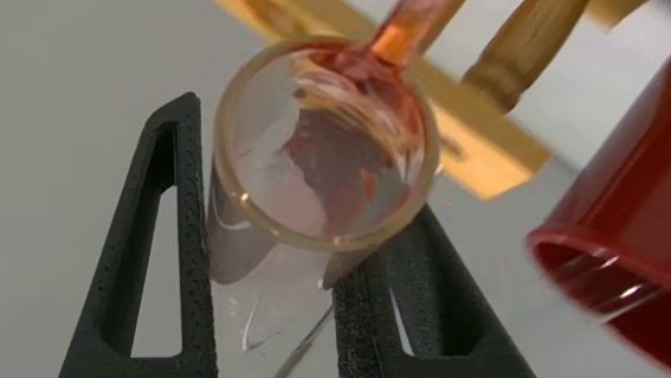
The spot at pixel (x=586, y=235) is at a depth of 7.4 inches.
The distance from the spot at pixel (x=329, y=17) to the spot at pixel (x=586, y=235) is 3.0 inches.
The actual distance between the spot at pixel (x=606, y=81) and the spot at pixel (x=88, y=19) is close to 9.9 inches.
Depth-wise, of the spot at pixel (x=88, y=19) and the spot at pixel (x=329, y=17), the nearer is the spot at pixel (x=329, y=17).
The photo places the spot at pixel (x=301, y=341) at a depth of 15.3 inches.
